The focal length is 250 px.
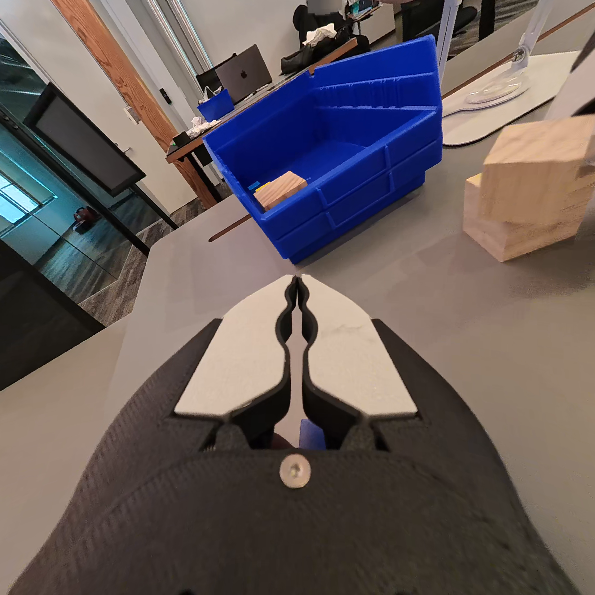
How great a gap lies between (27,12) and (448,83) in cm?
413.5

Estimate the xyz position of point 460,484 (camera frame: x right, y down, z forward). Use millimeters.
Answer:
(33, 38, 51)

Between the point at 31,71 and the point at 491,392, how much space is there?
552.1 cm

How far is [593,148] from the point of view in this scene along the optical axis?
13.5 cm

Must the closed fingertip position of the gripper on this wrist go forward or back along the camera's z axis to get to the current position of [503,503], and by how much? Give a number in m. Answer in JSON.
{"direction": "back", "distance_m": 0.095}

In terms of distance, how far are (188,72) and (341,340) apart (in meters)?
4.54

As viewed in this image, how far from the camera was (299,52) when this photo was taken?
4.623ft

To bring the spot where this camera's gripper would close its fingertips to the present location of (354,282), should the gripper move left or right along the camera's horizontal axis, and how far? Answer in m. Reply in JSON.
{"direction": "right", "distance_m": 0.056}

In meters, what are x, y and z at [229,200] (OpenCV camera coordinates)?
(-0.155, -0.221, 0.570)

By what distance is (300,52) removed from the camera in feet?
4.62

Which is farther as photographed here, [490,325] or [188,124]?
[188,124]

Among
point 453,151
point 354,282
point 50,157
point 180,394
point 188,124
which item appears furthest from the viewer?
point 188,124

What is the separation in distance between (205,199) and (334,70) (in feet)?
8.18

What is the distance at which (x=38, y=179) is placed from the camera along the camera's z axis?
4685mm

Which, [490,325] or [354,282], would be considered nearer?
[490,325]

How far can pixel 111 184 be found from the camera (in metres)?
1.00

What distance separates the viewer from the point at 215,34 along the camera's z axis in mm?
3225

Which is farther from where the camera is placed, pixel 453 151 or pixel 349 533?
pixel 453 151

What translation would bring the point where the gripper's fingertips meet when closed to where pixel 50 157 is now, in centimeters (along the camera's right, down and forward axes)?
(-119.4, -66.6, 106.5)

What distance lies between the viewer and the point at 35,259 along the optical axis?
4589 mm

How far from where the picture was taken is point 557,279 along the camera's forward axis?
16.9 centimetres

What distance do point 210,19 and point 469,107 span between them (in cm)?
446.1

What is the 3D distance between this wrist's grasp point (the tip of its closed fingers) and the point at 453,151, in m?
0.32

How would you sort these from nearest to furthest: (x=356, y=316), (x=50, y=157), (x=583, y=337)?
(x=356, y=316) < (x=583, y=337) < (x=50, y=157)

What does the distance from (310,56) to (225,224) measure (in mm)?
1454

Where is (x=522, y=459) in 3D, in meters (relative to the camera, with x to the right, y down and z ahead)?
(0.110, 0.080, 0.123)

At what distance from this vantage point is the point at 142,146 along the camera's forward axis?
320.9cm
